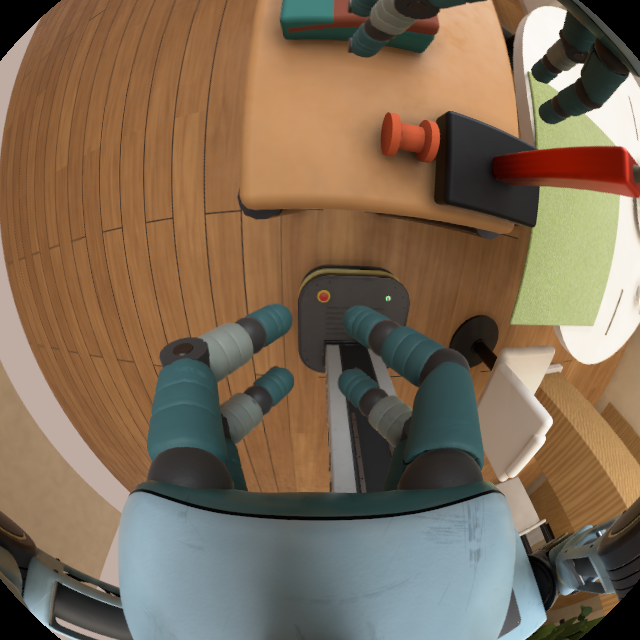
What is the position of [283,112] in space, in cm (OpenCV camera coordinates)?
(-4.3, -24.2, 21.6)

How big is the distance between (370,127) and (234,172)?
35.88 inches

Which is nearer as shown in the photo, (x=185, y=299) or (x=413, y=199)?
(x=413, y=199)

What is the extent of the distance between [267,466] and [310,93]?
2.24 meters

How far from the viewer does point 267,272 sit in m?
1.11

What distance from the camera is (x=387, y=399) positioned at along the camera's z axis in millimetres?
108

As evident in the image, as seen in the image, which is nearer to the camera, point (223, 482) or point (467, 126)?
point (223, 482)

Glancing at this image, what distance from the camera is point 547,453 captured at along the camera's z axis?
1.03 metres

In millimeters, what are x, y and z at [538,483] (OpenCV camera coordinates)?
(4037, 3021, 2567)

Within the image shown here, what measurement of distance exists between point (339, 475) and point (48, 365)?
3.04m

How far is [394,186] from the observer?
25.7 centimetres

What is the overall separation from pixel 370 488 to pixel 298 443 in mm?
1357

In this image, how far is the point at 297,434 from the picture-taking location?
1601 millimetres

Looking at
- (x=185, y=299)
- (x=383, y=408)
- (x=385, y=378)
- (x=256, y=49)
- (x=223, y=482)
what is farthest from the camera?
(x=185, y=299)

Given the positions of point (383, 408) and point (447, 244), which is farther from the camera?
point (447, 244)

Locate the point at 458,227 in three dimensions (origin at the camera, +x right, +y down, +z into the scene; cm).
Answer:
(24.9, -16.6, 37.7)

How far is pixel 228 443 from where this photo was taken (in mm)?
84

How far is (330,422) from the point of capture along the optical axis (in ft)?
2.02

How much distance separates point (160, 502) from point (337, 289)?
2.905 ft

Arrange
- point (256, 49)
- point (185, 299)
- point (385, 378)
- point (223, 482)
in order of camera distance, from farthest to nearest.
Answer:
point (185, 299) → point (385, 378) → point (256, 49) → point (223, 482)

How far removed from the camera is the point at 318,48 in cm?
17.2

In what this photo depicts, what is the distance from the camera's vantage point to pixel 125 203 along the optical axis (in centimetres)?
92.0

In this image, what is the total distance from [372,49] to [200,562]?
177 mm
